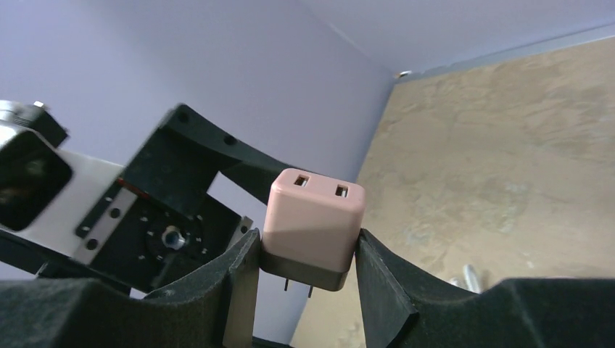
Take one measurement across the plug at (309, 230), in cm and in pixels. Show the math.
Real size ≈ 4.7 cm
Opposite edges: (297, 281), (323, 176)
Size in the image = √((323 - 297)² + (281 - 176)²) = 108 px
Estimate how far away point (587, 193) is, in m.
0.367
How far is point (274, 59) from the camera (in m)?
0.673
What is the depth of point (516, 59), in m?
0.522
